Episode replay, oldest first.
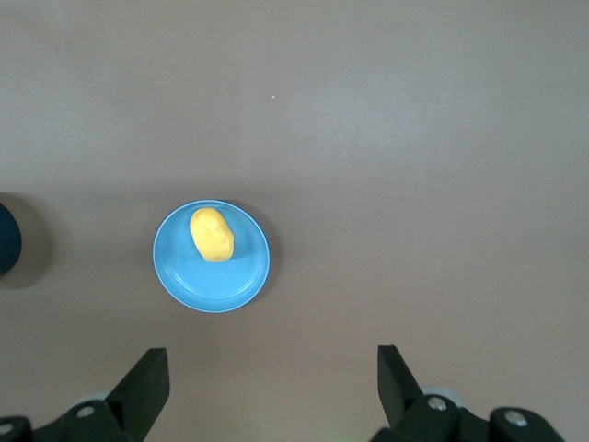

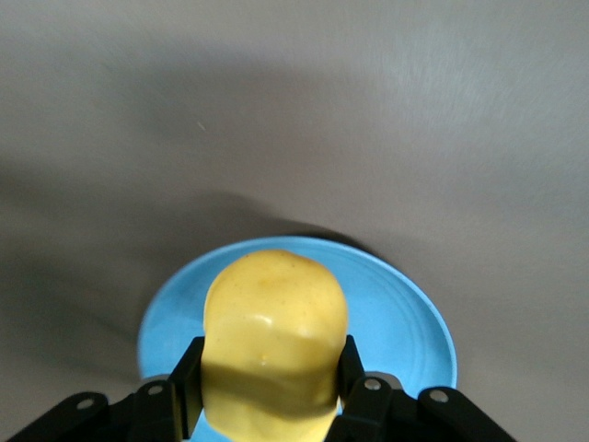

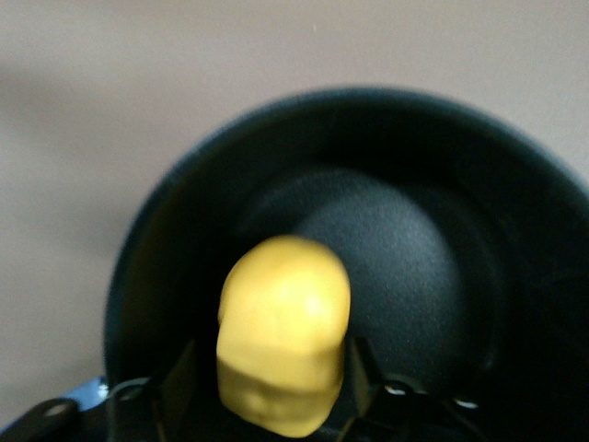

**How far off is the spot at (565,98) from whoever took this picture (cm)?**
17.3 cm

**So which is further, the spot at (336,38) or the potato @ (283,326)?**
The spot at (336,38)

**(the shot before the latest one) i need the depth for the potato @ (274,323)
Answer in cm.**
12.7 cm

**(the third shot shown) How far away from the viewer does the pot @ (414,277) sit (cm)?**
18.7 cm

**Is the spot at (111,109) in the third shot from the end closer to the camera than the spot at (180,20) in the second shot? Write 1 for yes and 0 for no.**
0

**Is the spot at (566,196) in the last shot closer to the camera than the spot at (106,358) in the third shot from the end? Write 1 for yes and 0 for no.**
1

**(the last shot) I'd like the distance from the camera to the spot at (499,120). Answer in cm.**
17.9 cm

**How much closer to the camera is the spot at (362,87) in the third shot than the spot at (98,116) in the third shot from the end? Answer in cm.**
38.5 cm

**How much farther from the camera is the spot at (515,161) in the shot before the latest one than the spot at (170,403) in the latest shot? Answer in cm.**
6.3 cm

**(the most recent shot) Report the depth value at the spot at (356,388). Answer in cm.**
13.8 cm

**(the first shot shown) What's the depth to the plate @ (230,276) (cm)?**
62.4 cm

